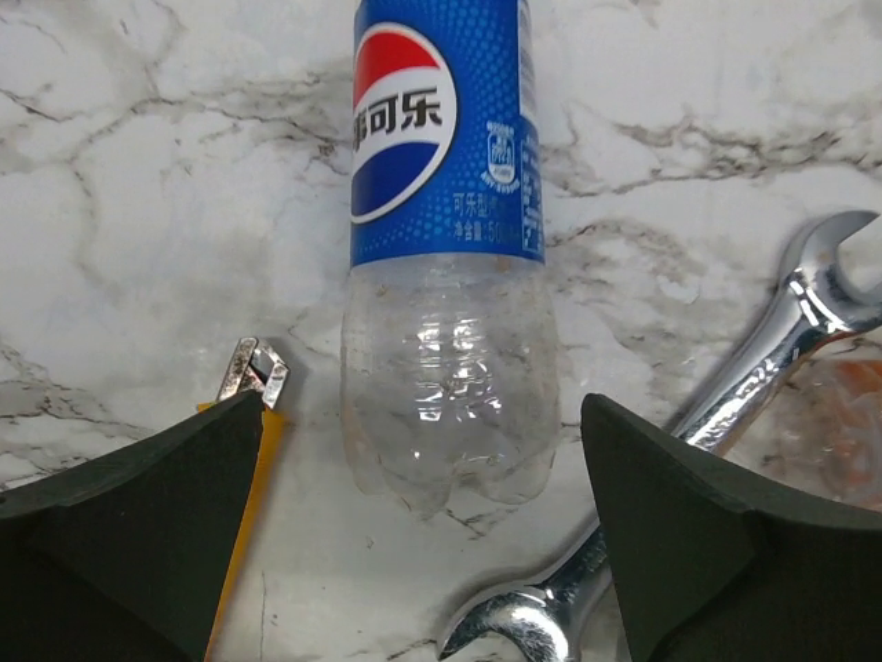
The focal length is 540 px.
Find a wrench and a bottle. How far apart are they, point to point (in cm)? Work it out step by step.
Wrench: pixel (540, 613), depth ≈ 18.5 cm
Bottle: pixel (448, 357), depth ≈ 14.8 cm
Offset in the image plane ≈ 9.5 cm
Depth offset = 18.5 - 14.8 = 3.7 cm
Distance = √(offset in the image plane² + depth offset²) = √(9.5² + 3.7²) = 10.2 cm
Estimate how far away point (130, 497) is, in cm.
8.5
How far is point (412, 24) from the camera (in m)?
0.140
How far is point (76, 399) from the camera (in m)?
0.192
